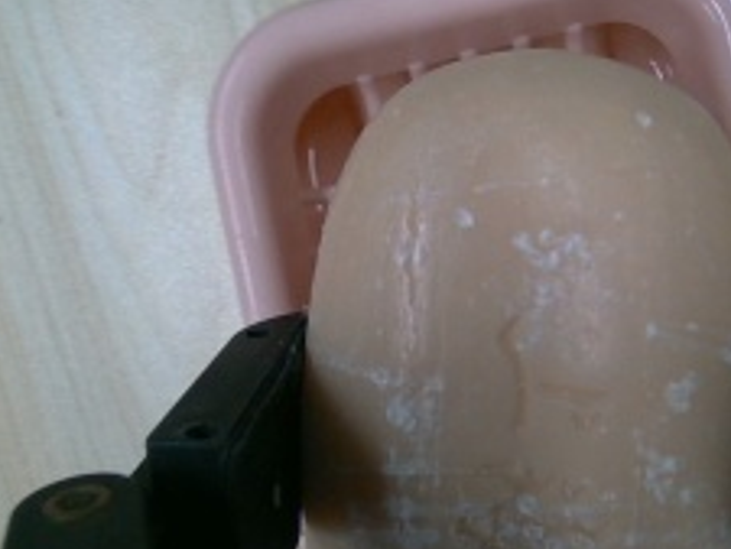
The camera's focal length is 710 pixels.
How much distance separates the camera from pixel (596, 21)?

10 centimeters

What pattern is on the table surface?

Light wood grain

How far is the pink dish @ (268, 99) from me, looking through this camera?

11 centimeters

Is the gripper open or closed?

Can't tell, only part of it shows

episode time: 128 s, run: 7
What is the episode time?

128 s

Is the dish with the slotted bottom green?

No, the slotted dish is pink.

